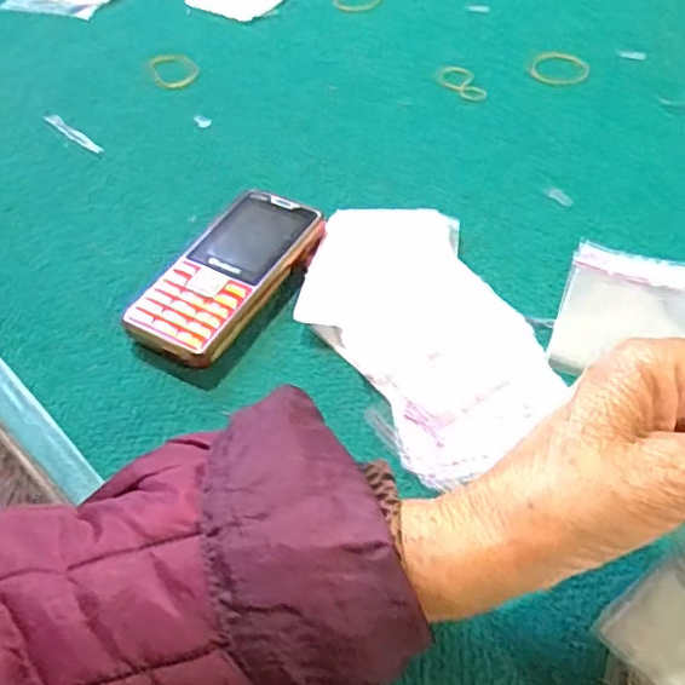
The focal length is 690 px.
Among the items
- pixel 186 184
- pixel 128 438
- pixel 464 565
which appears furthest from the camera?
pixel 186 184

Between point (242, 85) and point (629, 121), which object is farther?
point (242, 85)

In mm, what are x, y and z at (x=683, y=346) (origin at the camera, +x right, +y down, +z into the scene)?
(111, 1, 223)

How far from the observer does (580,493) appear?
207 millimetres

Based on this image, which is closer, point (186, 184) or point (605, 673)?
point (605, 673)

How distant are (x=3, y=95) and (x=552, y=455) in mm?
533

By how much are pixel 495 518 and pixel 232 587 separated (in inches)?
3.36

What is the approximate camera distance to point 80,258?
0.419 metres

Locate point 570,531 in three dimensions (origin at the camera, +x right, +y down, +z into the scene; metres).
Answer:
(0.068, 0.057, 0.205)

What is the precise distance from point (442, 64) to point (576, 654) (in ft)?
1.429

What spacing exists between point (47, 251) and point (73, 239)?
0.017m

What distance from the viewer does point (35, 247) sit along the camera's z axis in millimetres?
428

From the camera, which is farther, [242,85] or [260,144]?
[242,85]

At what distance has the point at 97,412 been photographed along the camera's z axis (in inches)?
13.76

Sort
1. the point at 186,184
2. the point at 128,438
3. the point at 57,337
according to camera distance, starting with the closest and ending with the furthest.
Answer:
1. the point at 128,438
2. the point at 57,337
3. the point at 186,184

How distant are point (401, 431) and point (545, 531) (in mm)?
130

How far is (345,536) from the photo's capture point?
216 millimetres

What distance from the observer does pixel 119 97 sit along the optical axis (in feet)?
1.761

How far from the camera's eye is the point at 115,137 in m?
0.507

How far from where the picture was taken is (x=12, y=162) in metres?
0.487

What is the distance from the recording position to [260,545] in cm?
21.7

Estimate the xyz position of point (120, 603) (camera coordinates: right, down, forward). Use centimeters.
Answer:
(-7.2, 8.4, 22.1)

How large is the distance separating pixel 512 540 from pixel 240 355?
0.200 m
